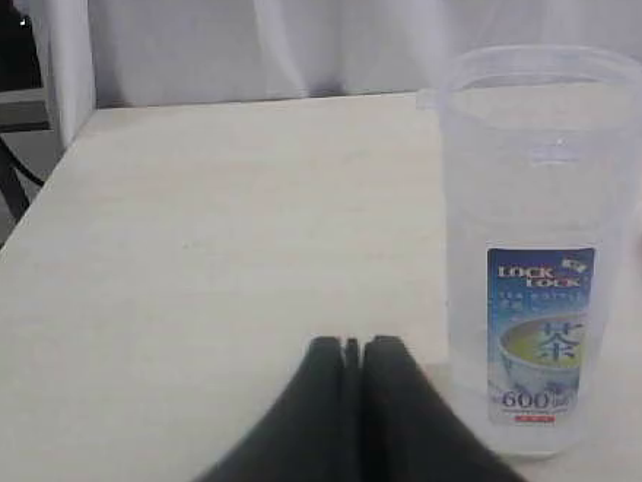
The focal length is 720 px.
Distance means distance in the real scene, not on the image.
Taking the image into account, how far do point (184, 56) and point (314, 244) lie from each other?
0.895ft

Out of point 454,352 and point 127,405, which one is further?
point 127,405

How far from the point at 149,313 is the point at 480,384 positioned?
218 mm

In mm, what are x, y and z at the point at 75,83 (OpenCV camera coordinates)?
(-213, -137, 642)

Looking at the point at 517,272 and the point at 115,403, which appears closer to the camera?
the point at 517,272

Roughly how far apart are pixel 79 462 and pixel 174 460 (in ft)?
0.15

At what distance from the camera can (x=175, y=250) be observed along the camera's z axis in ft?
1.61

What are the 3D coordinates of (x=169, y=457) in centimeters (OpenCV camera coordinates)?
(-7.1, 10.2, 34.9)

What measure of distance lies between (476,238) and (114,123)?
0.48 meters

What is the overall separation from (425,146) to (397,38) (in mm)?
121

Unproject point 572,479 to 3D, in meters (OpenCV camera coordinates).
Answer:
(0.111, 0.106, 0.315)

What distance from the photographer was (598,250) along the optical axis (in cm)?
25.9

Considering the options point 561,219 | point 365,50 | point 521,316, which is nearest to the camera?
point 561,219

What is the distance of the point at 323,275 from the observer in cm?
45.3

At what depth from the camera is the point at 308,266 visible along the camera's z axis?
46.3cm

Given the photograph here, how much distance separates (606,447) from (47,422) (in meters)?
0.27

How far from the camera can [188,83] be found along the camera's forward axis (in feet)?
2.21

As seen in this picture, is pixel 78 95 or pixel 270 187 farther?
pixel 78 95

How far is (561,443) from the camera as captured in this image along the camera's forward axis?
323 mm

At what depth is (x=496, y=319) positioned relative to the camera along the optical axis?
28.2 centimetres

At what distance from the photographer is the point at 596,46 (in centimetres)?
64.6

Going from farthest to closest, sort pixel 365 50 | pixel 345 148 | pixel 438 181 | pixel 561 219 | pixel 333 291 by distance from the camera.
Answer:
pixel 365 50, pixel 345 148, pixel 438 181, pixel 333 291, pixel 561 219

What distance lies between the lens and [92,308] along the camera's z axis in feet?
1.47
